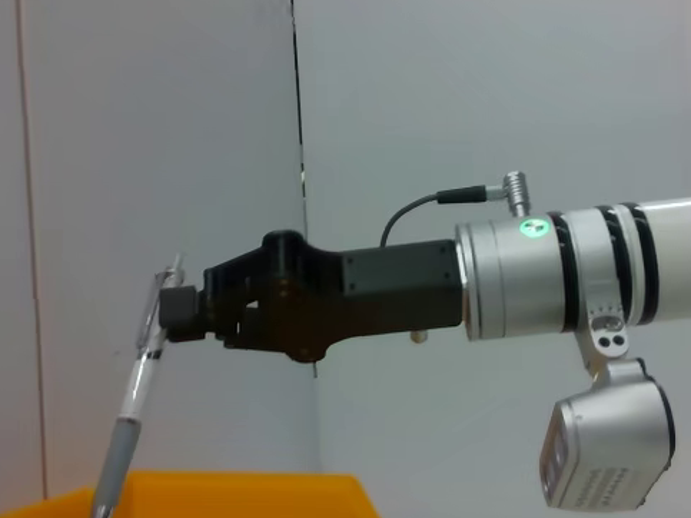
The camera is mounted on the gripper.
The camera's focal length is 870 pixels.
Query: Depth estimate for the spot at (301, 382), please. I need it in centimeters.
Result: Roughly 91.4 centimeters from the viewpoint.
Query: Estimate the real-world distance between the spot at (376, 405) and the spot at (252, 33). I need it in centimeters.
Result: I get 40.0 centimeters.
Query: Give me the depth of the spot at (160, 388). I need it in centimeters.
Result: About 69.3 centimeters.
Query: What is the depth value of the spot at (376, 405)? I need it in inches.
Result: 35.9 inches, roughly.
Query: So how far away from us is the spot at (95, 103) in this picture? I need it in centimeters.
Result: 64.4 centimeters.
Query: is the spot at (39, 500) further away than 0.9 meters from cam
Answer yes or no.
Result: no
